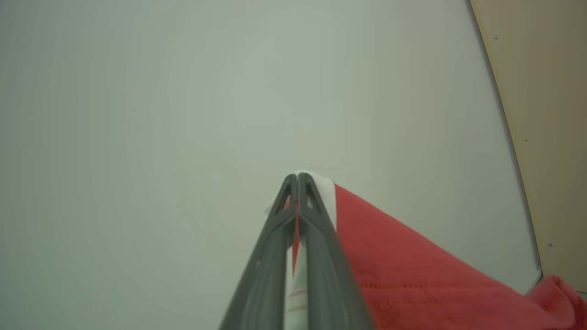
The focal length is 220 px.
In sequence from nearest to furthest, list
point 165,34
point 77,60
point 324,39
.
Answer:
point 77,60 < point 165,34 < point 324,39

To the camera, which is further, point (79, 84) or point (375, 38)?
point (375, 38)

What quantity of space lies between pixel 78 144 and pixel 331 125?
0.459m

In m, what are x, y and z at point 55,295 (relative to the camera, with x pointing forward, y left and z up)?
(0.305, 0.361, -0.181)

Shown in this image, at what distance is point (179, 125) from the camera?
14.98 inches

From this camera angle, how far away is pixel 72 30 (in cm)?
31.8

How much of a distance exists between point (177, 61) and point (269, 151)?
0.230 m

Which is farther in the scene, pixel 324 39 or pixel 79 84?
pixel 324 39

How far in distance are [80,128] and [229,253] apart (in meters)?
0.317

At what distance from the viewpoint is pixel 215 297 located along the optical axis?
0.403 m

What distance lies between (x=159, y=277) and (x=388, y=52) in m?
0.745

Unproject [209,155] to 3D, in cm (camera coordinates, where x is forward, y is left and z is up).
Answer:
(39.9, 15.5, 3.6)

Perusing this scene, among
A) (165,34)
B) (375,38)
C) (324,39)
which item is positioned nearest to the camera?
(165,34)

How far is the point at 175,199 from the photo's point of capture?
1.281 ft

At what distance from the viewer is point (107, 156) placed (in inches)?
13.13

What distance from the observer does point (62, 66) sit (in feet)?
1.014

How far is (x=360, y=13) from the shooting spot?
1.869 feet

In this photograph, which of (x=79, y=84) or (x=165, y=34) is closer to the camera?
(x=79, y=84)

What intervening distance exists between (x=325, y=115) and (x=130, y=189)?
407mm

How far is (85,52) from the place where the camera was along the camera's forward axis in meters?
0.325

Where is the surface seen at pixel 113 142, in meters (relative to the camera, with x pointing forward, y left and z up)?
(0.338, 0.287, 0.052)

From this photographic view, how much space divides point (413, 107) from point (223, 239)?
60.0 cm

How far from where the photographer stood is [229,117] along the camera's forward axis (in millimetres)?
419
